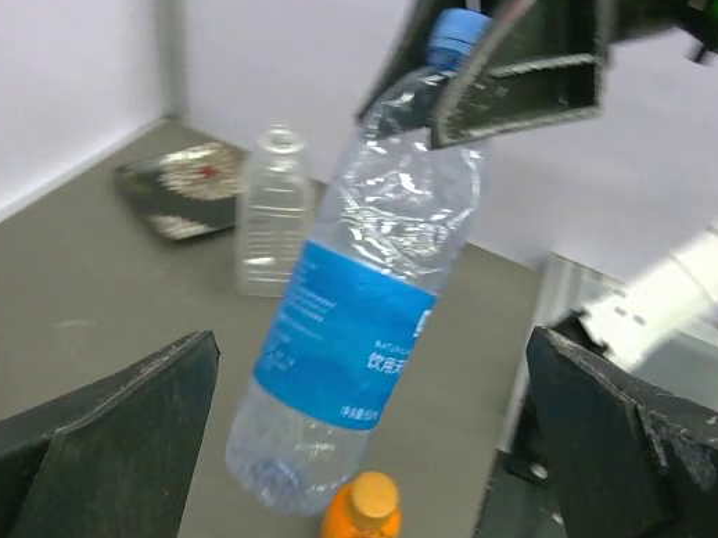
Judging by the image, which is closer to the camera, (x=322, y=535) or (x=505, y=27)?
(x=505, y=27)

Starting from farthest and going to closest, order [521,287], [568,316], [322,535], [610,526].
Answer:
1. [521,287]
2. [568,316]
3. [322,535]
4. [610,526]

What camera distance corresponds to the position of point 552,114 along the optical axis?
0.230 meters

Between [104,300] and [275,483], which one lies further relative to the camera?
[104,300]

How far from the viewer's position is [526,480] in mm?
585

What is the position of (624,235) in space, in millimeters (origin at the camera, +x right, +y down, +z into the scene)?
(404, -52, 814)

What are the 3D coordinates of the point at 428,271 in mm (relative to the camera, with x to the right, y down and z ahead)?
(28, 1, 216)

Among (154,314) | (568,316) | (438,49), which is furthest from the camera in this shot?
(154,314)

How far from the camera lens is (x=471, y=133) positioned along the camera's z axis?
21.2 cm

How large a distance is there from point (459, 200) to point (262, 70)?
0.765 metres

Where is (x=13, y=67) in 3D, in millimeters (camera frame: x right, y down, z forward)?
(-442, -258, 693)

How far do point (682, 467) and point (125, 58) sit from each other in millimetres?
961

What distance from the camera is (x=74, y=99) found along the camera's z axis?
2.625 feet

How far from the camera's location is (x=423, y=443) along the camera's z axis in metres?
0.603

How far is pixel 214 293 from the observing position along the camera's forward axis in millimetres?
702

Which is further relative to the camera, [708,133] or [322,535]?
[708,133]

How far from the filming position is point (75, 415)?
0.089 meters

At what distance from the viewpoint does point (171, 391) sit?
0.391 ft

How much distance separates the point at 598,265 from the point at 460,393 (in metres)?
0.364

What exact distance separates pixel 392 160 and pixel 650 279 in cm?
40.6

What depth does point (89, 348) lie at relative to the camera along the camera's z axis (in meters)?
0.611

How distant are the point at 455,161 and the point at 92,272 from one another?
0.609m

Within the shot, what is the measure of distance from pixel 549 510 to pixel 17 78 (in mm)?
831
